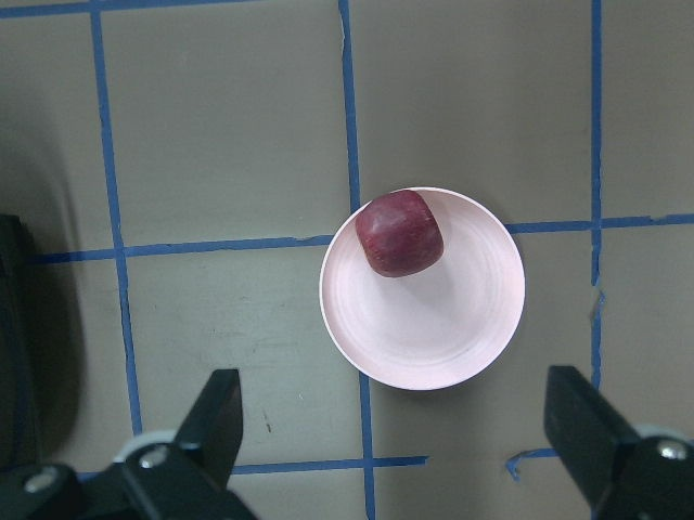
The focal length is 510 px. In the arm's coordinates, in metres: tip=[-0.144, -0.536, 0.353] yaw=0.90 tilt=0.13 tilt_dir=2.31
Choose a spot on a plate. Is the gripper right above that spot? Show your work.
Plate: at (423, 330)
Spot straight below the gripper: (368, 268)
Error right in the image ≈ 0.055 m
Error up in the image ≈ -0.064 m
Image right, in the arm's axes = (cos(yaw), sin(yaw)) = (cos(0.90), sin(0.90)) = (0.622, 0.783)
Image up, in the arm's axes = (-sin(yaw), cos(yaw)) = (-0.783, 0.622)
Move = error right × image right + error up × image up = 0.055 × (0.622, 0.783) + (-0.064) × (-0.783, 0.622) = (0.084, 0.003) m
Goal = tip + move = (-0.144, -0.536) + (0.084, 0.003) = (-0.060, -0.533) m
Distance to move = √(0.084² + 0.003²) = 0.084 m
Lined up (within 0.02 m)? 0.084 ≥ 0.02, so no
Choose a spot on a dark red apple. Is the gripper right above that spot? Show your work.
Dark red apple: at (398, 232)
Spot straight below the gripper: (368, 268)
Error right in the image ≈ 0.023 m
Error up in the image ≈ 0.039 m
Image right, in the arm's axes = (cos(yaw), sin(yaw)) = (cos(0.90), sin(0.90)) = (0.622, 0.783)
Image up, in the arm's axes = (-sin(yaw), cos(yaw)) = (-0.783, 0.622)
Move = error right × image right + error up × image up = 0.023 × (0.622, 0.783) + 0.039 × (-0.783, 0.622) = (-0.016, 0.042) m
Goal = tip + move = (-0.144, -0.536) + (-0.016, 0.042) = (-0.160, -0.494) m
Distance to move = √((-0.016)² + 0.042²) = 0.045 m
Lined up (within 0.02 m)? 0.045 ≥ 0.02, so no
